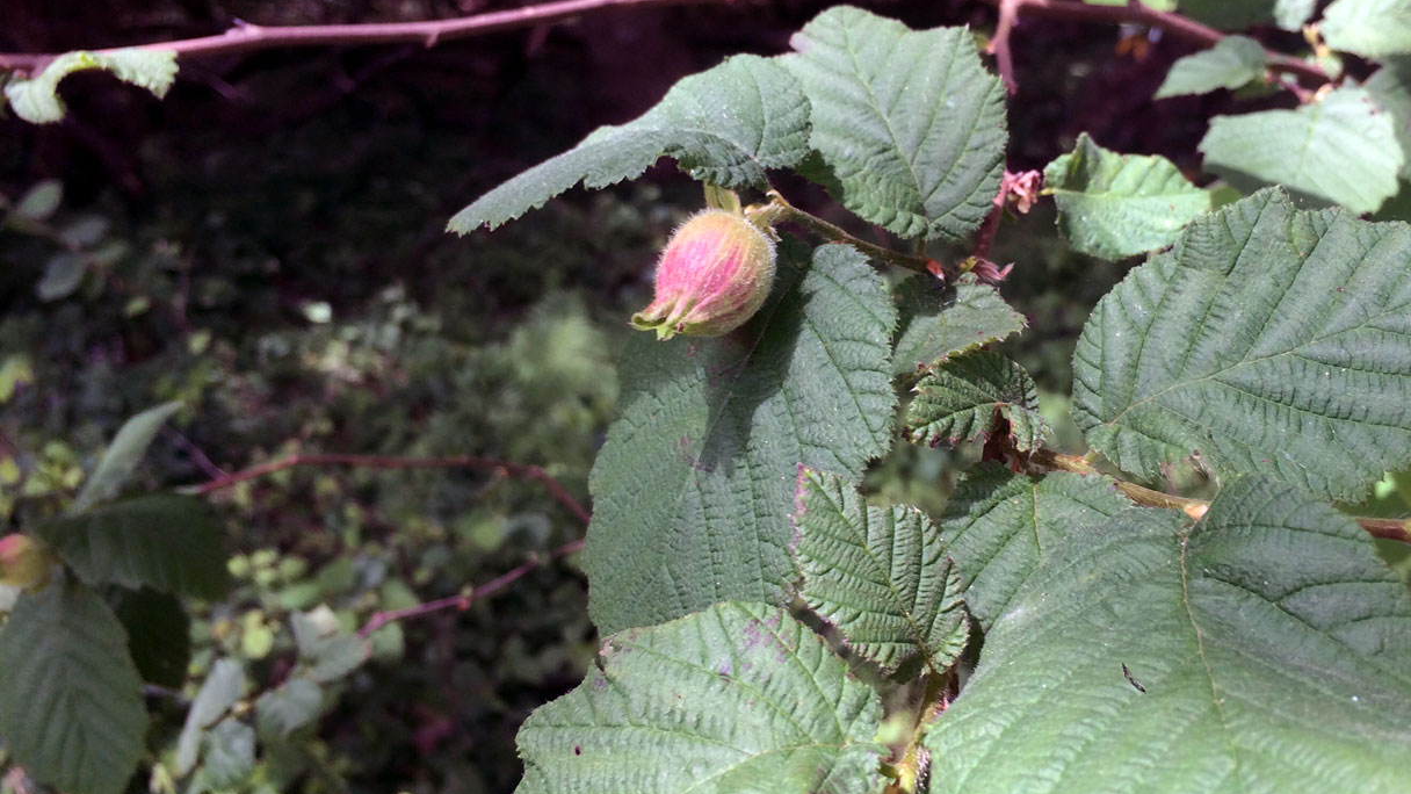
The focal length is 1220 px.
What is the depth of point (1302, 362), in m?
0.168
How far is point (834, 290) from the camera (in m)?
0.182
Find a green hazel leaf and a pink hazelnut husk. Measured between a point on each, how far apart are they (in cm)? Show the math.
Green hazel leaf: at (1283, 344), depth ≈ 17.1 cm
Pink hazelnut husk: at (709, 278), depth ≈ 17.3 cm
Difference in the image plane ≈ 8.1 cm
Depth difference = 17.3 − 17.1 = 0.2 cm
Distance = √(difference in the image plane² + depth difference²) = √(8.1² + 0.2²) = 8.1 cm
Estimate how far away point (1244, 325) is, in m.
0.174
